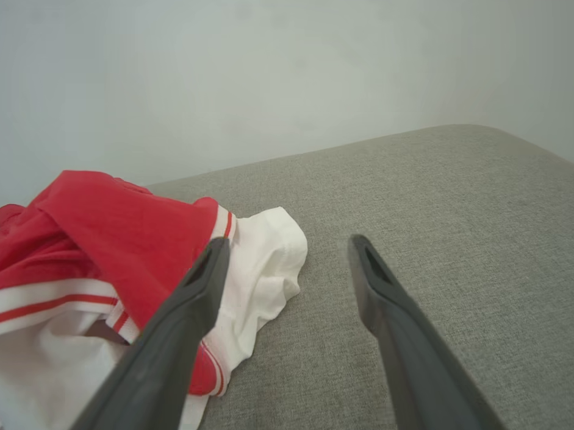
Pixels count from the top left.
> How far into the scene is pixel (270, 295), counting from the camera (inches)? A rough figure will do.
7 inches, roughly.
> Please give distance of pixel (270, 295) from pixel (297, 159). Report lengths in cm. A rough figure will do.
Roughly 23 centimetres in a straight line.
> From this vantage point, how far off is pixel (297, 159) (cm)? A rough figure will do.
That's 38 centimetres.
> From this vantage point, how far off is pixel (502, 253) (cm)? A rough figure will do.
Roughly 20 centimetres from the viewpoint.
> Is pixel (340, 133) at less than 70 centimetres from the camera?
Yes.
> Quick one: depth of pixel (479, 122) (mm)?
Looks like 551 millimetres.
